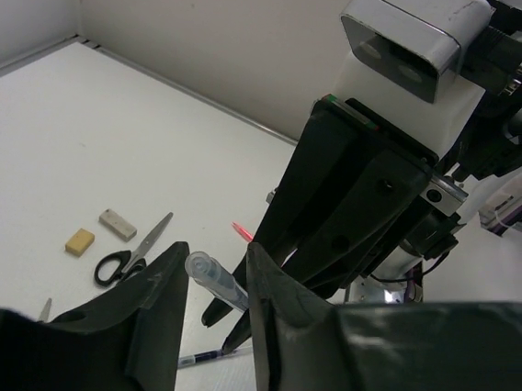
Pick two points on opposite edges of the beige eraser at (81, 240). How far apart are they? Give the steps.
Physical size ~ 3.5 cm
Opposite edges: (70, 252), (89, 232)
Size in the image = sqrt((89 - 70)**2 + (252 - 232)**2) = 28 px
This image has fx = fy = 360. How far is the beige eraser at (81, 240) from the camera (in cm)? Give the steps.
Depth = focal length * physical size / size in the image = 360 * 3.5 / 28 = 45.0 cm
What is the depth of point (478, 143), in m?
0.24
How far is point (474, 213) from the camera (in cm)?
44.5
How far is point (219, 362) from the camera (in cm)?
42.1
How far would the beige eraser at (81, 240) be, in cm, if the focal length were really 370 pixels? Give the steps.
Depth = focal length * physical size / size in the image = 370 * 3.5 / 28 = 46.2 cm
